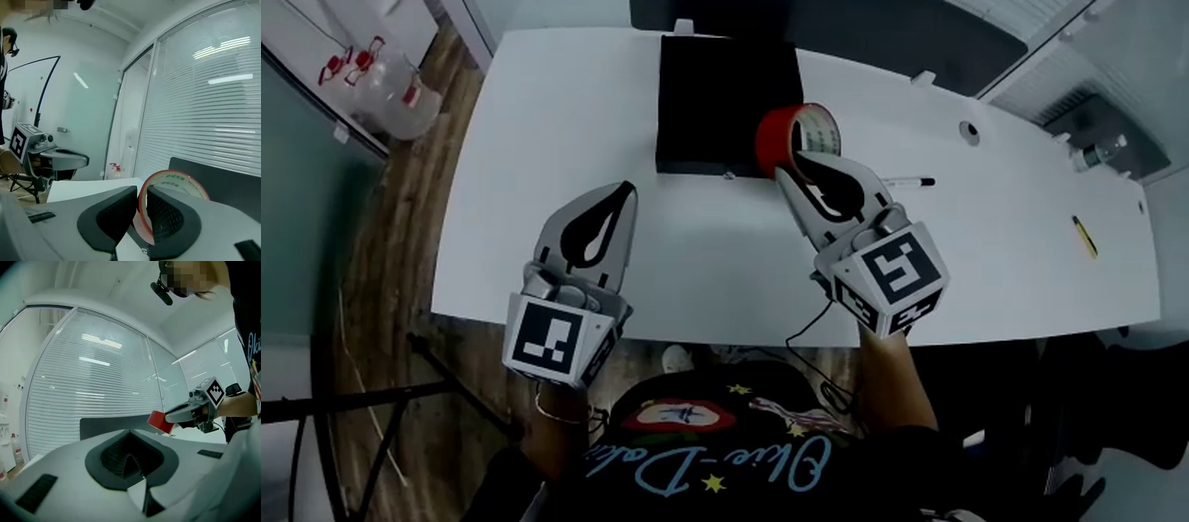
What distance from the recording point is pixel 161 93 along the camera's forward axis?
2.316ft

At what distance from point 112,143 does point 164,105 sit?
1194 millimetres

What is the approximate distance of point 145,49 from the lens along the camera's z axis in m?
1.109

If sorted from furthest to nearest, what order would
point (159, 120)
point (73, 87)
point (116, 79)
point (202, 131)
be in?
point (116, 79)
point (73, 87)
point (159, 120)
point (202, 131)

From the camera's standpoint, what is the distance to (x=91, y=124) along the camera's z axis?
1.539 meters

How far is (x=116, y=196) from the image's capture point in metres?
0.076

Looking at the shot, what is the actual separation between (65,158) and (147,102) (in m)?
0.770

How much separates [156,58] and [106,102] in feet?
3.457

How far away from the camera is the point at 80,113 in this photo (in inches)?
58.28

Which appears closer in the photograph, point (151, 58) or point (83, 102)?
point (151, 58)

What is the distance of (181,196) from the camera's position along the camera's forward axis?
6.6cm

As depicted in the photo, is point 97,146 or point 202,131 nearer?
point 202,131

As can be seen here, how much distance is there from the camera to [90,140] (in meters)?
1.524

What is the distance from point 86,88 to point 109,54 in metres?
0.863

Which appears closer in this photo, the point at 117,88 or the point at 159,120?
the point at 159,120

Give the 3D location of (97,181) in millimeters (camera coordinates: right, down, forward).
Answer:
(-218, 327, 554)

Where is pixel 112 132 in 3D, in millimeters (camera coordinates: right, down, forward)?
(-313, 31, 1628)

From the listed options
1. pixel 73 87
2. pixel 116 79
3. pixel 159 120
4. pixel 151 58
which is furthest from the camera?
pixel 116 79

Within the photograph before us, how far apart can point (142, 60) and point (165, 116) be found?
1159mm

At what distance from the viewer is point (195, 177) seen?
0.332 m

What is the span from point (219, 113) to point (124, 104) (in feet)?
5.093

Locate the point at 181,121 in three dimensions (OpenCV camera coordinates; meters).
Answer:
(0.299, -0.055, 0.504)

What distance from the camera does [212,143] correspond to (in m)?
0.334
